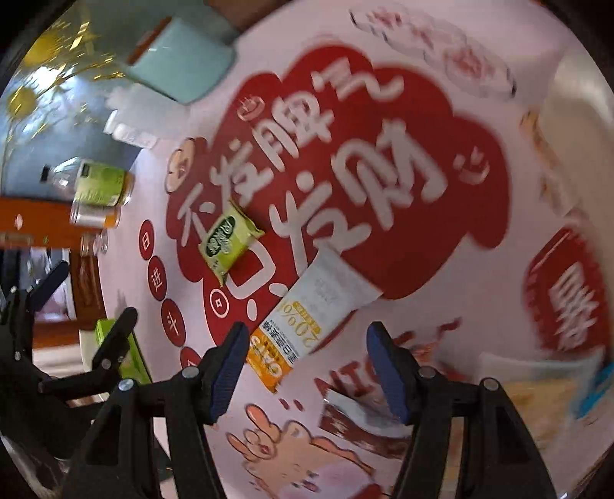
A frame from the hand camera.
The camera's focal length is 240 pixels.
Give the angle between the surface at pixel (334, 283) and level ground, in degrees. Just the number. 31
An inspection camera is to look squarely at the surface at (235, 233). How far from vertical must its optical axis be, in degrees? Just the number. 6
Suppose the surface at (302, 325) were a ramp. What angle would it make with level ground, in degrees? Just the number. 4
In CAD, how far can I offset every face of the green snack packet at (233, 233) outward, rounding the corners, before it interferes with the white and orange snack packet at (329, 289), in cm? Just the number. 5
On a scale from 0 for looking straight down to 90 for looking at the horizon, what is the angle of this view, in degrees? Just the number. 25
